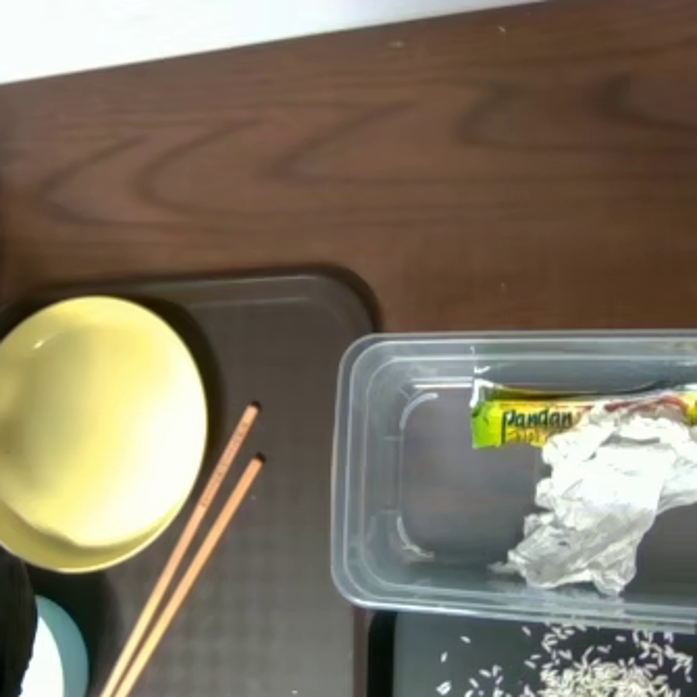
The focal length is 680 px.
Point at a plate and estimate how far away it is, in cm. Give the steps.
Location: (84, 423)
Endpoints: (84, 298), (84, 571)
Size in the image = 571 - 298 = 273 px
Actual size ≈ 18.7 cm
Distance = focal length × actual size / size in the image = 680 × 18.7 / 273 = 46.6 cm
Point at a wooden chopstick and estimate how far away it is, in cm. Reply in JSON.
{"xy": [250, 412], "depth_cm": 45.2}
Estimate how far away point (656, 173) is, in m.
0.429
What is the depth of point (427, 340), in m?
0.336
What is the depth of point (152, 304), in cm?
48.4
